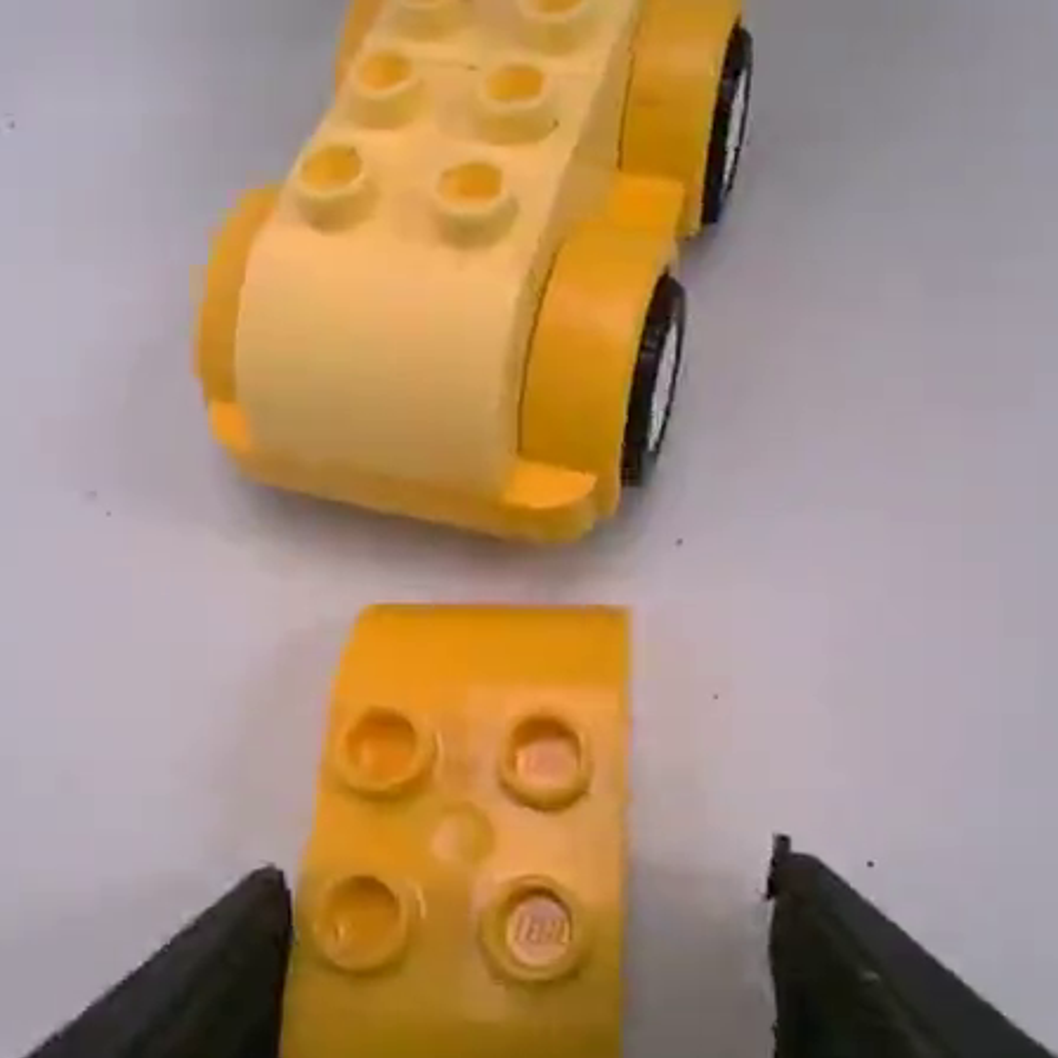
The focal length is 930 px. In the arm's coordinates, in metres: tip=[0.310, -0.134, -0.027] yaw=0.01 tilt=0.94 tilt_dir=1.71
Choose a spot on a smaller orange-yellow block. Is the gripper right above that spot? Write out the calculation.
Smaller orange-yellow block: pixel (461, 837)
Going straight down, the gripper lands at: (535, 910)
Gap right in the picture ≈ -0.005 m
Gap up in the picture ≈ 0.005 m
Picture right, in the arm's axes = (cos(yaw), sin(yaw)) = (cos(0.01), sin(0.01)) = (1.000, 0.010)
Picture up, in the arm's axes = (-sin(yaw), cos(yaw)) = (-0.010, 1.000)
Move = gap right × picture right + gap up × picture up = -0.005 × (1.000, 0.010) + 0.005 × (-0.010, 1.000) = (-0.005, 0.005) m
New position = tip + move = (0.310, -0.134) + (-0.005, 0.005) = (0.305, -0.129) m
Distance to move = √((-0.005)² + 0.005²) = 0.007 m
Lined up (within 0.02 m)? 0.007 < 0.02, so yes
